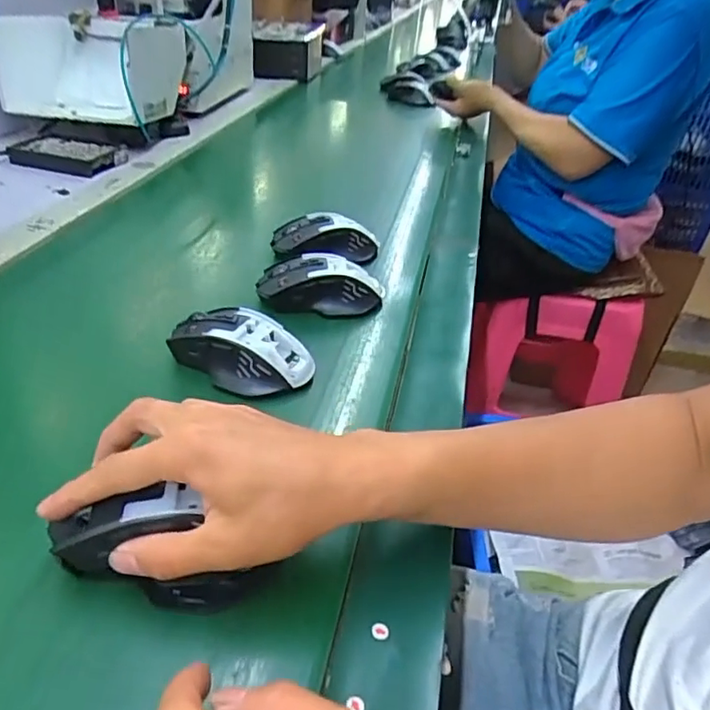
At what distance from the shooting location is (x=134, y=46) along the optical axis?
807 millimetres

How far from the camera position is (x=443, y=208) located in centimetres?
76.2

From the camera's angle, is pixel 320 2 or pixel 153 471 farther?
pixel 320 2

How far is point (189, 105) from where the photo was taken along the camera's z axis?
1.07m

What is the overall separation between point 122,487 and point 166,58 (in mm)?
815

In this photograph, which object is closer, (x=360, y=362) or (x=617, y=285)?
(x=360, y=362)

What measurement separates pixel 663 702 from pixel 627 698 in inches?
0.89

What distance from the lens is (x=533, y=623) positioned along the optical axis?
45.7 cm

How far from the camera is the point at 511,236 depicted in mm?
1132

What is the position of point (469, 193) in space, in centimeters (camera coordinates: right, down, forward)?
(15.8, -22.3, 83.7)

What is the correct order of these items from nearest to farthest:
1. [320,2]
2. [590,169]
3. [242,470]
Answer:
[242,470] < [590,169] < [320,2]

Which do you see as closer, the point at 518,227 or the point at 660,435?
the point at 660,435

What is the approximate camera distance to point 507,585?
508 millimetres

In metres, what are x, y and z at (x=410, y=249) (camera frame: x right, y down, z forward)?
(0.060, -0.116, 0.662)

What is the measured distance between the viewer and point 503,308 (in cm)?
124.1

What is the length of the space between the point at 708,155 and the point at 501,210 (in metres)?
1.24

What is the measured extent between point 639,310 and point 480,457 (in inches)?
40.49

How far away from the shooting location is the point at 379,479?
0.27m

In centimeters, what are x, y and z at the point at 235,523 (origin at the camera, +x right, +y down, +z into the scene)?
(-5.4, 7.6, 25.5)

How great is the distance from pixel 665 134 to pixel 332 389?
85.7 centimetres

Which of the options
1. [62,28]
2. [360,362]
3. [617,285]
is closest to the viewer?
[360,362]

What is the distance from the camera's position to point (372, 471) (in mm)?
268

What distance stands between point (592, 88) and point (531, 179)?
194mm
